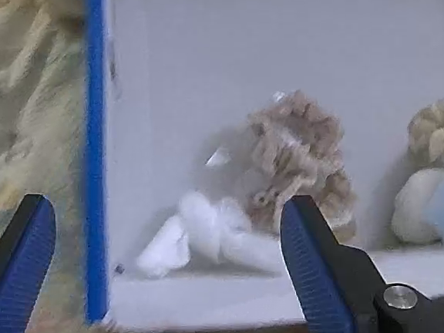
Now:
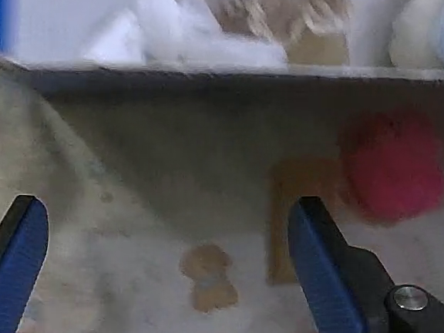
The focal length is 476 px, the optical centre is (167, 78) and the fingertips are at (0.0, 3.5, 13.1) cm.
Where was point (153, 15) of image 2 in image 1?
[196, 219]
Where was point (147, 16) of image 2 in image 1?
[191, 219]
